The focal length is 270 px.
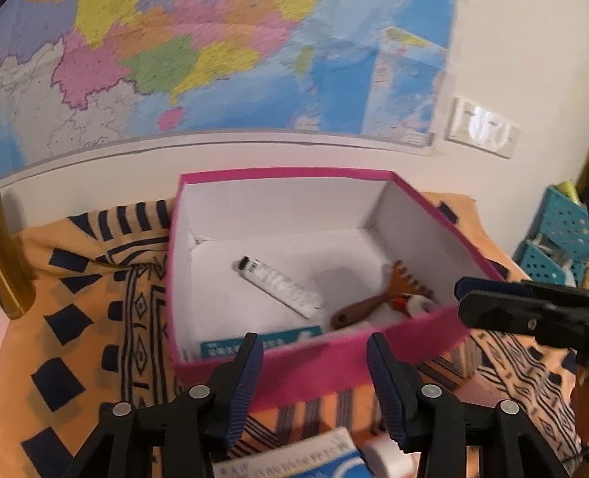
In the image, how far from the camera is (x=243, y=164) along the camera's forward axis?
372mm

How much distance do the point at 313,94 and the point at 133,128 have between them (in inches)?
9.56

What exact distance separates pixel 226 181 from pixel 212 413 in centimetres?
28.5

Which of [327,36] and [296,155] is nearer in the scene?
[327,36]

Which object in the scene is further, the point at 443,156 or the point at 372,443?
the point at 443,156

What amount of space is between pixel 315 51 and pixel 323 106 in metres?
0.083

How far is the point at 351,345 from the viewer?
0.505 feet

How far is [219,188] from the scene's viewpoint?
0.321m

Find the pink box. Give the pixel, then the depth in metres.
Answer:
[314,359], 0.152 metres

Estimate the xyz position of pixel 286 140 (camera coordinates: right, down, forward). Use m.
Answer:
(-0.012, -0.140, 0.368)

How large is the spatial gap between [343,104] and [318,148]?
0.252 feet

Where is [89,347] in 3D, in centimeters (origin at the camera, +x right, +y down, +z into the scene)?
(-22.4, 10.7, 21.5)

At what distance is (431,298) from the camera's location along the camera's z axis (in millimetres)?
311

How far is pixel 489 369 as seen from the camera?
23.5 centimetres

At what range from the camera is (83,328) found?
232 mm

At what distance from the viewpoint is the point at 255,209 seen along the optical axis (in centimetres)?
35.4

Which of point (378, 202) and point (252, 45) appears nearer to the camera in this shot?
point (252, 45)

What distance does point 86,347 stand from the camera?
0.215m
